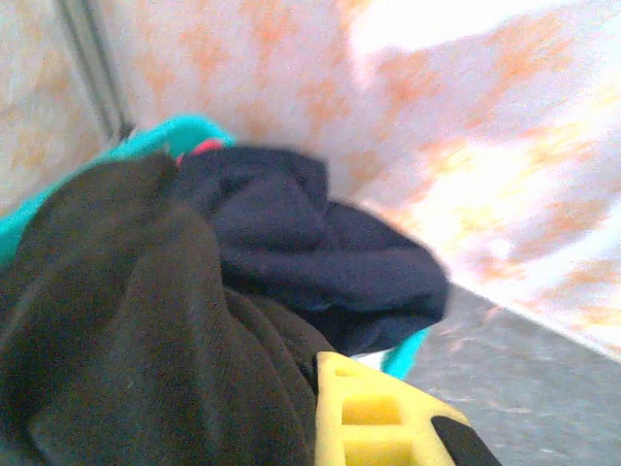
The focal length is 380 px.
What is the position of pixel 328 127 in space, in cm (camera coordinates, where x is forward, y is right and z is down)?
(42.5, 2.5, -11.8)

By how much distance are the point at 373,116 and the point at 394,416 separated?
36.0cm

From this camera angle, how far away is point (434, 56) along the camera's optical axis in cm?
32.0

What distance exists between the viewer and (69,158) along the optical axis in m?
0.520

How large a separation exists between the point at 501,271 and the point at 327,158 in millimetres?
268

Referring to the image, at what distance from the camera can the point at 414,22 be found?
1.003ft

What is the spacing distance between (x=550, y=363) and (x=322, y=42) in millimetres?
466

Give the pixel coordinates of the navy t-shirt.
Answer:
(320, 252)

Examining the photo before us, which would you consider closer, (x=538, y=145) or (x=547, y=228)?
(x=538, y=145)

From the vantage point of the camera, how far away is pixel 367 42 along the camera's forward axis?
1.095 ft

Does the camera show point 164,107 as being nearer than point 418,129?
No

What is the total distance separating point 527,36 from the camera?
28.1cm

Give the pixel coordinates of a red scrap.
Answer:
[204,148]

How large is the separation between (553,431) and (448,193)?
0.299 meters

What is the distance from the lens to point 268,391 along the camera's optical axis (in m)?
0.074

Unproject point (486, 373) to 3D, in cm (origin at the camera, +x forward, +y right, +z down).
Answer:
(45.5, 21.7, 16.7)

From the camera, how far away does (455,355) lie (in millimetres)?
459

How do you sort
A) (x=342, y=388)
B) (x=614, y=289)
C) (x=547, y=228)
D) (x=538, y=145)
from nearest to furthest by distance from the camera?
1. (x=342, y=388)
2. (x=538, y=145)
3. (x=547, y=228)
4. (x=614, y=289)

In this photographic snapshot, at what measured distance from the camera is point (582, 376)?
18.70 inches

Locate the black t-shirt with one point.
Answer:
[126,320]
